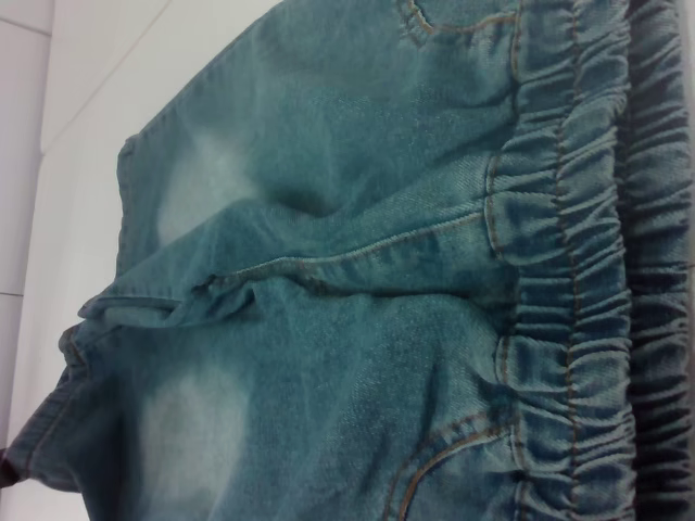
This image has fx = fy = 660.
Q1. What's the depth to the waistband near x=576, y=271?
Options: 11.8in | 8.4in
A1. 8.4in

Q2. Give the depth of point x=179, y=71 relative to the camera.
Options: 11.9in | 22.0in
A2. 22.0in

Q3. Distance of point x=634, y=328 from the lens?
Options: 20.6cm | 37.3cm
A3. 20.6cm

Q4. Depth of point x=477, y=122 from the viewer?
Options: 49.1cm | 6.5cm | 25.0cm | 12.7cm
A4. 25.0cm

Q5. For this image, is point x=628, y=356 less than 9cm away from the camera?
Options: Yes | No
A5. No

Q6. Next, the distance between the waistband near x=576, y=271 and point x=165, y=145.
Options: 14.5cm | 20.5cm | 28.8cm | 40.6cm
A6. 40.6cm

